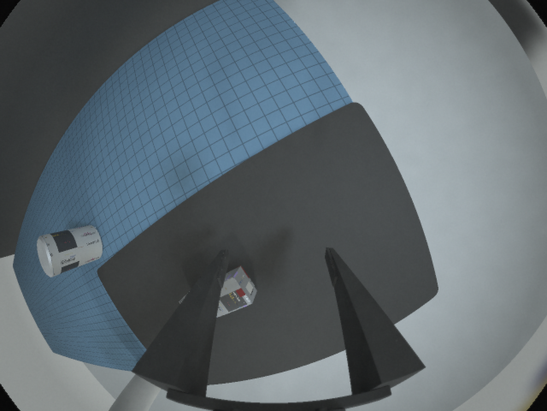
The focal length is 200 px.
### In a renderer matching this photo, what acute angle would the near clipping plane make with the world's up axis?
about 83 deg

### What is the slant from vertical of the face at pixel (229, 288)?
about 90 deg

